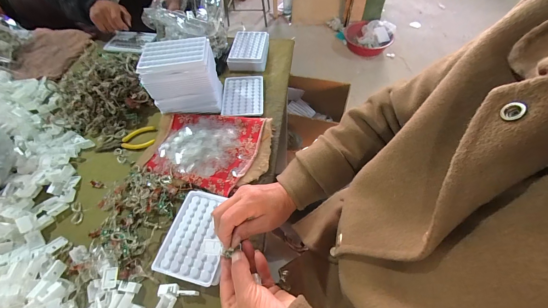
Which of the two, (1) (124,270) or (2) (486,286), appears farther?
(1) (124,270)

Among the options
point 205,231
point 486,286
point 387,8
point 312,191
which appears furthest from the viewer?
point 387,8

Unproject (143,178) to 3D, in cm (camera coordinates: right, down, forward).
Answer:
(-23.8, 4.4, 42.1)

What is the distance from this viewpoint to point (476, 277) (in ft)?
0.506

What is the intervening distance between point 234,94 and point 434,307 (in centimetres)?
50.2

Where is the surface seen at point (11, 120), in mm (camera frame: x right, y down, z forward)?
(-568, -72, 499)

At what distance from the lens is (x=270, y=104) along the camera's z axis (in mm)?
537

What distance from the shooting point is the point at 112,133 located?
49.8 cm

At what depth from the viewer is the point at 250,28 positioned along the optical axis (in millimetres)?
2246

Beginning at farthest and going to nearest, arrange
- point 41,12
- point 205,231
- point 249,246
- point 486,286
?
point 41,12
point 205,231
point 249,246
point 486,286

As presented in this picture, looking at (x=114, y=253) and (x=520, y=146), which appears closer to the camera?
(x=520, y=146)

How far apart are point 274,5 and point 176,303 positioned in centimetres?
247.5

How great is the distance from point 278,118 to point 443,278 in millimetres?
393

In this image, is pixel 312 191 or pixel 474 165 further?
pixel 312 191

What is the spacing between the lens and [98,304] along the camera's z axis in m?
0.321

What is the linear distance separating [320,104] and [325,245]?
3.355ft

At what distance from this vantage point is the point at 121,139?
491mm

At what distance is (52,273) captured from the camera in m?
0.338

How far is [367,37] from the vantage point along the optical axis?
1.667m

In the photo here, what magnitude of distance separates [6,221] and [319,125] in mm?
944

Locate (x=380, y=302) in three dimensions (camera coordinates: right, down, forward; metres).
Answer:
(0.096, 0.135, 0.209)

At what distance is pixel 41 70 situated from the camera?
62.5cm

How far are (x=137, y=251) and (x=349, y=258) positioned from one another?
31.9 cm
